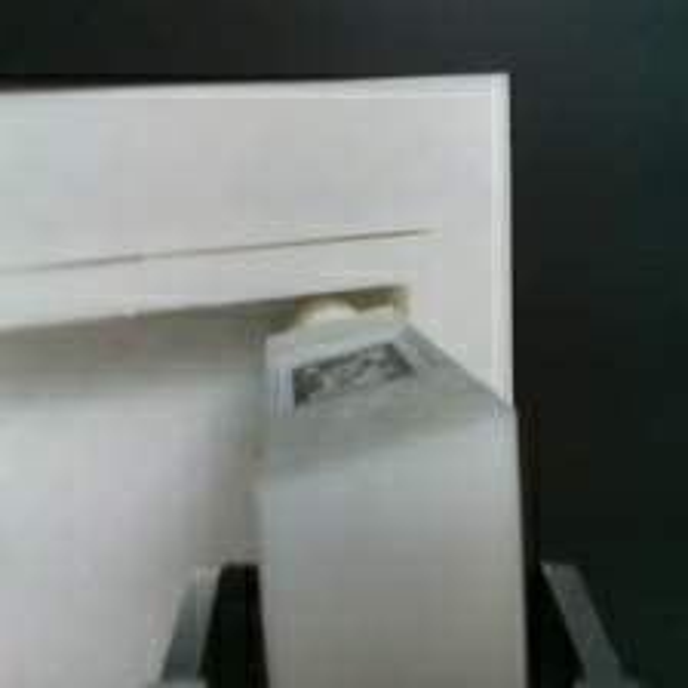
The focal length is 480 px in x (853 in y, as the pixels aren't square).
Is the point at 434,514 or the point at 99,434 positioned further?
the point at 99,434

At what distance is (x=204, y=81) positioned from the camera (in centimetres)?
13.5

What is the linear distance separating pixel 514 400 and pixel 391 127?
0.229 feet

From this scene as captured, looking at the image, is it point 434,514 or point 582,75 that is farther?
point 582,75

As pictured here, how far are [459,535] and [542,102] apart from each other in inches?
4.12

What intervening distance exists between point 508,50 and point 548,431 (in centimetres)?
6.8

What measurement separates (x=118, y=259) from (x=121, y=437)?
4.1cm

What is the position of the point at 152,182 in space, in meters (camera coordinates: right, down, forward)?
(-0.043, -0.019, 0.107)

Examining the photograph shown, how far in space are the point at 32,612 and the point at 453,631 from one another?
125 mm

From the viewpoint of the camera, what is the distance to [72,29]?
12.9cm

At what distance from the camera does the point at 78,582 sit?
0.138 meters

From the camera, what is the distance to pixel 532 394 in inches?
6.05

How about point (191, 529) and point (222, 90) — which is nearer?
point (222, 90)

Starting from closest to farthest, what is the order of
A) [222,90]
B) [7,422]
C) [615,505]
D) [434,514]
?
[434,514] < [222,90] < [7,422] < [615,505]

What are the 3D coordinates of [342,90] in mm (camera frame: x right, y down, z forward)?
(-2, -32, 111)

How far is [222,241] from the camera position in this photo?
110 millimetres

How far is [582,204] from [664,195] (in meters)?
0.028

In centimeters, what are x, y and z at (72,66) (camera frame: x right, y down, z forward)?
(-7.4, -4.1, 12.9)

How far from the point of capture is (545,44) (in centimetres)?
14.7

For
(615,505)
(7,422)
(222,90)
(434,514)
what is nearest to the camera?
(434,514)

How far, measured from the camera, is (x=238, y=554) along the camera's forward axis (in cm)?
14.3

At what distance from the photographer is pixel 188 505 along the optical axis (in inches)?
5.52

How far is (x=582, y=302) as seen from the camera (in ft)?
0.505
